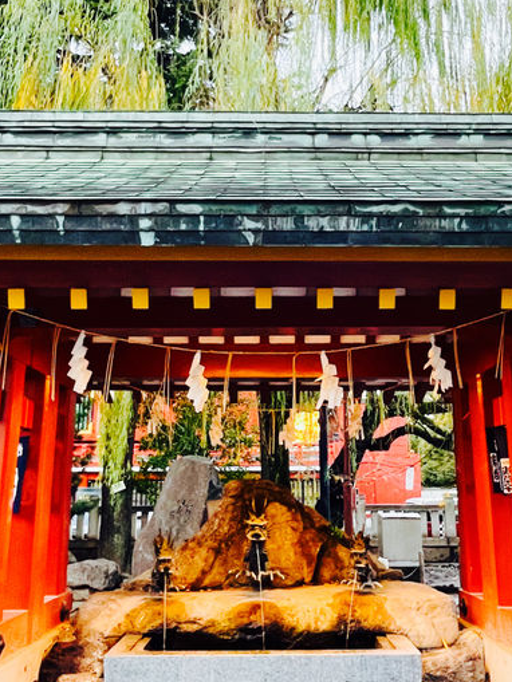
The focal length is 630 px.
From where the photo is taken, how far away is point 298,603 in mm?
4128

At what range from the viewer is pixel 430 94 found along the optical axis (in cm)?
746

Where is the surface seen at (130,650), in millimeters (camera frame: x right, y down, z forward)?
(-738, 1830, 3813)

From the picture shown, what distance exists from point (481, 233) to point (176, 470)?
20.7ft

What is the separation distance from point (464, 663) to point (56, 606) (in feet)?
9.33

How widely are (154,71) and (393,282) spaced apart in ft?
19.7

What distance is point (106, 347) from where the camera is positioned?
16.8 feet

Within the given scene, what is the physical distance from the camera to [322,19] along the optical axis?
7773mm

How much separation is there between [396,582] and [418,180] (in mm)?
3141

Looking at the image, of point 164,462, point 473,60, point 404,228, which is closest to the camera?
point 404,228

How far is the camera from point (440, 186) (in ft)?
10.8

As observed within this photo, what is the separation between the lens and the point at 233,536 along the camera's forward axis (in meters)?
4.95

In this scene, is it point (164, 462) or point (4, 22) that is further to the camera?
point (164, 462)

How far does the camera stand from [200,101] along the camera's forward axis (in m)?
8.65

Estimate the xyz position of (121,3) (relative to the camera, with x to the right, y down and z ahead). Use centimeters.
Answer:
(-171, -430, 807)

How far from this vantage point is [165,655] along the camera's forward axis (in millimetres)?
3639

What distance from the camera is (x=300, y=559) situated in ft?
15.9

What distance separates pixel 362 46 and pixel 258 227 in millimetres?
5957

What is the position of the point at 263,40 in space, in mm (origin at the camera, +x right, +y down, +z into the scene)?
(96, -3788, 7947)

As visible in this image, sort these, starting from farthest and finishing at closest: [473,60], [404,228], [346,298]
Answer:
[473,60] → [346,298] → [404,228]

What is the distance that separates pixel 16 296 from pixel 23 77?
17.8ft

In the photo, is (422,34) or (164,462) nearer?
(422,34)

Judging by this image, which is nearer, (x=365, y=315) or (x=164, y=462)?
(x=365, y=315)
